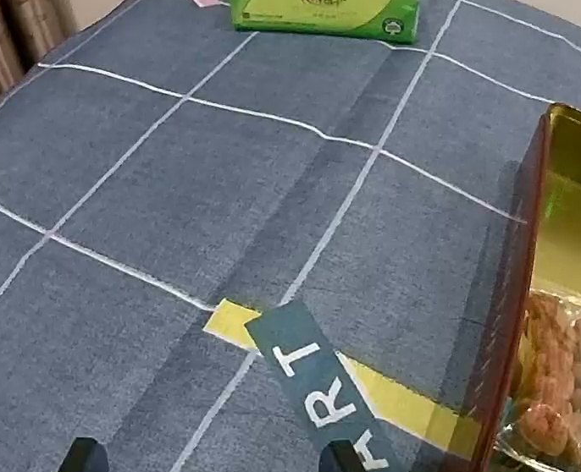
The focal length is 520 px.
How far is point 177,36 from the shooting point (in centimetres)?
36.5

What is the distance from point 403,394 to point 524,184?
0.124 m

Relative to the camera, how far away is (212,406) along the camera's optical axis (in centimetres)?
18.8

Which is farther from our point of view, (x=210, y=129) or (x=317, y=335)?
(x=210, y=129)

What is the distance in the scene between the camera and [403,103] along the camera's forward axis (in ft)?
1.024

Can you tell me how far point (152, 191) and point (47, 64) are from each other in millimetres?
176

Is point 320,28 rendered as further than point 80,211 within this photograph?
Yes

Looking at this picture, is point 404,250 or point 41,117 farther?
point 41,117

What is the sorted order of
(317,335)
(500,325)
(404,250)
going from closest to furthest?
(500,325) → (317,335) → (404,250)

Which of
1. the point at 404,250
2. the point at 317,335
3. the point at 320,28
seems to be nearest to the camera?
the point at 317,335

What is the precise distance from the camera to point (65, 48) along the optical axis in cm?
36.2

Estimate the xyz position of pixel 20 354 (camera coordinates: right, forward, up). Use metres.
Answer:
(-0.117, 0.200, -0.050)

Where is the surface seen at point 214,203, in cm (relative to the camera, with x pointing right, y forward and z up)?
(-3.7, 25.6, 1.6)

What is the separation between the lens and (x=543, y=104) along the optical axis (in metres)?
0.329

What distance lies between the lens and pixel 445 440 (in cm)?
18.6

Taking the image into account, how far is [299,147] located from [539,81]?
20.7 cm

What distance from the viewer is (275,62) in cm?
34.1

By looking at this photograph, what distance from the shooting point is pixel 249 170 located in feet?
0.890

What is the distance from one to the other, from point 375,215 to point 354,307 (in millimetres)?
54

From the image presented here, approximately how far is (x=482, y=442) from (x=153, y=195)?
19.3cm

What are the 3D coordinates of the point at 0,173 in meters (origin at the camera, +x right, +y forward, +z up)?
(-0.168, 0.272, 0.042)

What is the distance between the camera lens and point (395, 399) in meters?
0.196

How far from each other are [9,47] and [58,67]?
467mm
